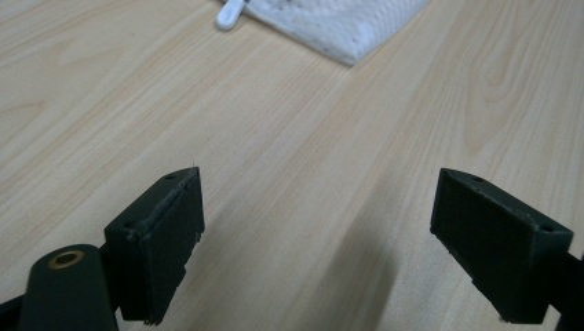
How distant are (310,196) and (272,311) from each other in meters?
0.044

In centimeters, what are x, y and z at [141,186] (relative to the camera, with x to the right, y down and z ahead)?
(-5.8, 0.8, 11.4)

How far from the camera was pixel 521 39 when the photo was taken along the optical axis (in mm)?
189

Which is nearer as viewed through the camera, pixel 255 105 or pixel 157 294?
pixel 157 294

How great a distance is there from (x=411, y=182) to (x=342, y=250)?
0.044 metres

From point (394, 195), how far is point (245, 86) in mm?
84

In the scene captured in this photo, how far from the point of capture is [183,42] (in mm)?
151

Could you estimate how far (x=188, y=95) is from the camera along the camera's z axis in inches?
5.37

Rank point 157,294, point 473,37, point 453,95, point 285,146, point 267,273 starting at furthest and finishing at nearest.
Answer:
1. point 473,37
2. point 453,95
3. point 285,146
4. point 267,273
5. point 157,294

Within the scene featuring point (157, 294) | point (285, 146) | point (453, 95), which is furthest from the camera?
point (453, 95)

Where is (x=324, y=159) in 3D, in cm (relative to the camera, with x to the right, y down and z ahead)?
(1.4, -0.3, 13.0)

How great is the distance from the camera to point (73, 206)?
108 mm

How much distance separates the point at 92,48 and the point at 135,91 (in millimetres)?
35

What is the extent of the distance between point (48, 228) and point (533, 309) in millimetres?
143

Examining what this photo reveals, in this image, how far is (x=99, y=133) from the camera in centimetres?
12.2

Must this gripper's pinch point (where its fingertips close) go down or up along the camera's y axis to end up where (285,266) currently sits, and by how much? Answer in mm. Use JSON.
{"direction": "down", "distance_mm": 29}

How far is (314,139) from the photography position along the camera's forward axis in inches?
5.27

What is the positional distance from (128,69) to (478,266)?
15.6 cm

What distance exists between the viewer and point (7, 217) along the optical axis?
0.103 metres

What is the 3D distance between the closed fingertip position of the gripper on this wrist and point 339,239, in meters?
0.022

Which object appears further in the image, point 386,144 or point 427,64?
point 427,64

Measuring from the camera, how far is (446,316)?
0.348 feet

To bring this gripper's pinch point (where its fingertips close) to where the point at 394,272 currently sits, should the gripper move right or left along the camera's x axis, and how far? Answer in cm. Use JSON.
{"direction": "right", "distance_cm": 2.9}

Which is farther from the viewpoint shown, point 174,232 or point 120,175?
point 120,175

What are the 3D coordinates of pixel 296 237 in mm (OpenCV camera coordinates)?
(2, 27, 113)

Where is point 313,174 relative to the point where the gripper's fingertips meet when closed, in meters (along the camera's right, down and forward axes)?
(-0.001, -0.004, 0.012)

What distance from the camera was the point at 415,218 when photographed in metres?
0.122
